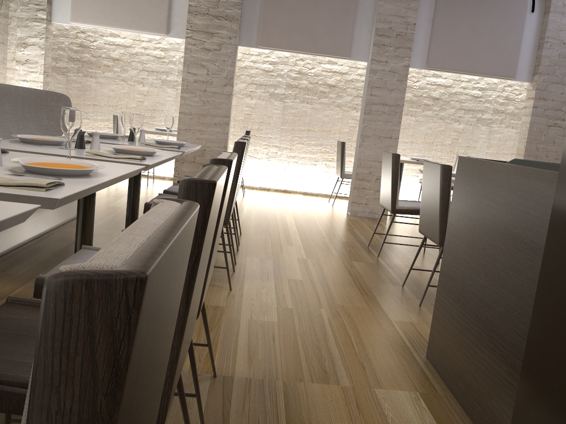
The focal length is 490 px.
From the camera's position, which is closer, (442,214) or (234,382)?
(234,382)

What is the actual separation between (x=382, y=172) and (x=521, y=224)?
2.83m

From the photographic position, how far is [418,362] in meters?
2.35

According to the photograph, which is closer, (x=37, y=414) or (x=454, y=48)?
(x=37, y=414)

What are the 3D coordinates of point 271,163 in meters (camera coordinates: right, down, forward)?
(-0.18, -0.76, 7.60)

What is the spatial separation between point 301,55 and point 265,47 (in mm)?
1509

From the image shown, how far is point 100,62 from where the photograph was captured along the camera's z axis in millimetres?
7218

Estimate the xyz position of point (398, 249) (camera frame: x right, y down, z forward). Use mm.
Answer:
(1092, 354, 4649)

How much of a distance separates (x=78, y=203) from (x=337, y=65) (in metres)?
5.38

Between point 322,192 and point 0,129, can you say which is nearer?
point 0,129

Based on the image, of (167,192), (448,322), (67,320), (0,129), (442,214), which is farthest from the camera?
(0,129)

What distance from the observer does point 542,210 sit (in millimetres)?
1557

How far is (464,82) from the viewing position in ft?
24.6

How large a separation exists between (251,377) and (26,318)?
3.38 ft

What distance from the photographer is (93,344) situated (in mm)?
363

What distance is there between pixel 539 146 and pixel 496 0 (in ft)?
6.26

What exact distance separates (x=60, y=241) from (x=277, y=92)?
4.57 m

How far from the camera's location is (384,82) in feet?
19.7

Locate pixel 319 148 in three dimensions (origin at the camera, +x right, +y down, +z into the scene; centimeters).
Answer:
(57, -99, 759)

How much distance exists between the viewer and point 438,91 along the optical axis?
7.51m

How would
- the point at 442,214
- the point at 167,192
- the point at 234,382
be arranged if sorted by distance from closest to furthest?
the point at 234,382 → the point at 442,214 → the point at 167,192

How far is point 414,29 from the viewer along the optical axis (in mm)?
5897

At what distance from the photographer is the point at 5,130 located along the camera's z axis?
387cm
